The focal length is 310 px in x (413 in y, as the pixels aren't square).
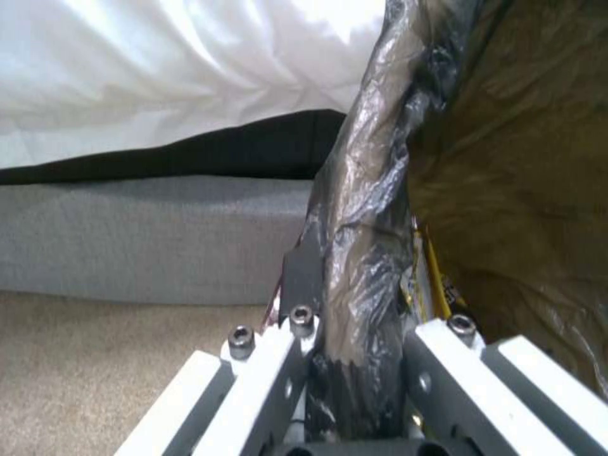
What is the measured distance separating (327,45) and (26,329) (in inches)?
20.73

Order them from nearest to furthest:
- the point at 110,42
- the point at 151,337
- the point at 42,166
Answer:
the point at 110,42
the point at 42,166
the point at 151,337

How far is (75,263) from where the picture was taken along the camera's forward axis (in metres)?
0.440

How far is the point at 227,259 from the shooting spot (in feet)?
1.439

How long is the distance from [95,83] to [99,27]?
0.156 ft

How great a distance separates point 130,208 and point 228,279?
153 millimetres

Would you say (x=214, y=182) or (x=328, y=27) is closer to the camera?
(x=328, y=27)

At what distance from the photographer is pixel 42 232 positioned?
40.2cm

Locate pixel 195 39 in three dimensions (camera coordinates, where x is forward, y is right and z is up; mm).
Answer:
(225, -78, 105)

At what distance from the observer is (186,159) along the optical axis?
13.92 inches

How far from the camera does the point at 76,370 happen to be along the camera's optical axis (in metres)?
0.443

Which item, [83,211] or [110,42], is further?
[83,211]

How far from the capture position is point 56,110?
264 millimetres

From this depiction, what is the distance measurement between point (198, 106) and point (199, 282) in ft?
0.820

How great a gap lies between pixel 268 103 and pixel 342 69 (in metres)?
0.068

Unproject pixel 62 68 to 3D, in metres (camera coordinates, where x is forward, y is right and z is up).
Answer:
(0.235, -0.184, 0.094)

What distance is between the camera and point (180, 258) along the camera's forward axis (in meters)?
0.438

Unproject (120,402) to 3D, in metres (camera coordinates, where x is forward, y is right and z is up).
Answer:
(0.431, -0.257, -0.183)

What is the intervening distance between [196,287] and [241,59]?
12.24 inches

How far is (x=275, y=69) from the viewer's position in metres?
0.252

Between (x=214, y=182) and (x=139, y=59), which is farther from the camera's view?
(x=214, y=182)

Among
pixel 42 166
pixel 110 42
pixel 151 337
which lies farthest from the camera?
pixel 151 337

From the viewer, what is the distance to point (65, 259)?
0.434m
